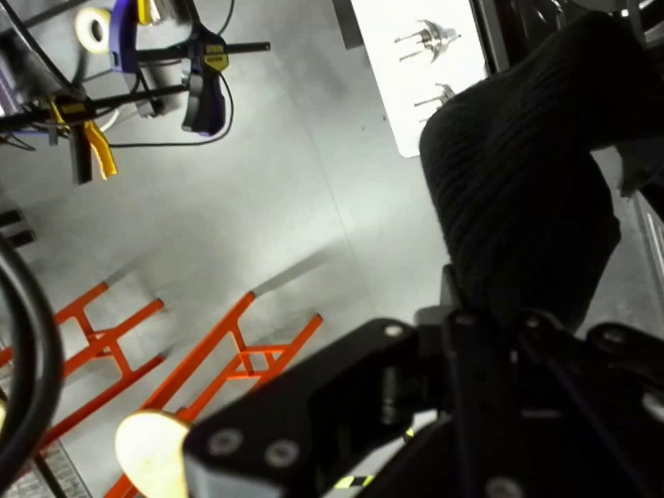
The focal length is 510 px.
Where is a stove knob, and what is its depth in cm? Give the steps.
Position in the image: (419, 43)
Edge pixels: (394, 41), (443, 43)
Apparent span = √((443 - 394)² + (43 - 41)²) = 49 px
True span ≈ 5.4 cm
Depth = focal length × true span / apparent span = 510 × 5.4 / 49 = 56.2 cm
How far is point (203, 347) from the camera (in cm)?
167.1
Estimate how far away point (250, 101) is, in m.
1.677
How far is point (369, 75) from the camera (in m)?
1.540
